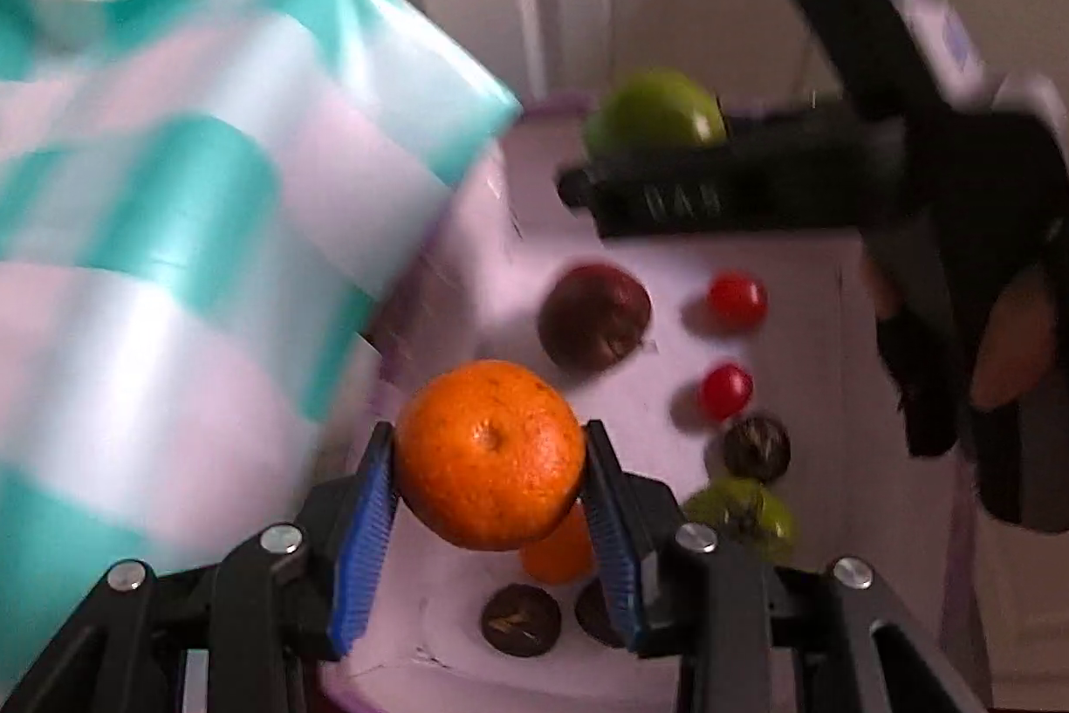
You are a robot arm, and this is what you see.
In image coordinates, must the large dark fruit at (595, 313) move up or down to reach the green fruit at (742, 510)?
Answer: Down.
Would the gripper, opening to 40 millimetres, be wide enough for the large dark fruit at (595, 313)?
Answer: No.
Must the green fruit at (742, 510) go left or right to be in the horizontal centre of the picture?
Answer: Left.
